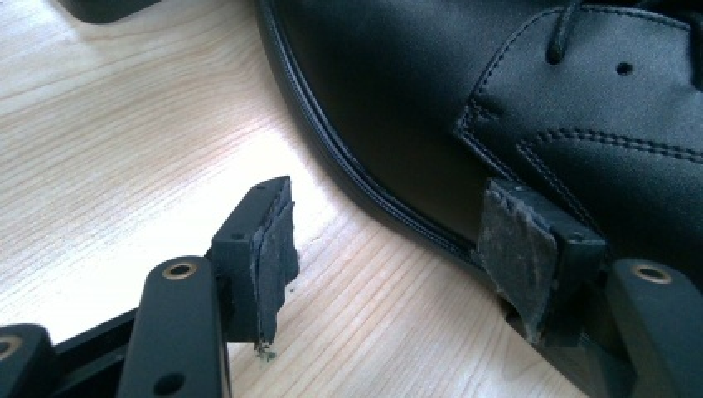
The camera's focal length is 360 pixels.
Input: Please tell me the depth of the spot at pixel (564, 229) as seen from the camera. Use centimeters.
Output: About 7.1 cm from the camera.
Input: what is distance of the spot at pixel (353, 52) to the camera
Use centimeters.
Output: Close to 13.1 cm.
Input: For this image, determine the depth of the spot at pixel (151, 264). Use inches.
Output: About 5.1 in from the camera.
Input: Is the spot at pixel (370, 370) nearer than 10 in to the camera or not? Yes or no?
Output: Yes
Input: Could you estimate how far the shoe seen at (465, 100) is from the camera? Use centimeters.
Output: Its depth is about 11.6 cm.
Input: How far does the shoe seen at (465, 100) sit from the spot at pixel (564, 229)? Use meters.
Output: Estimated: 0.059 m.
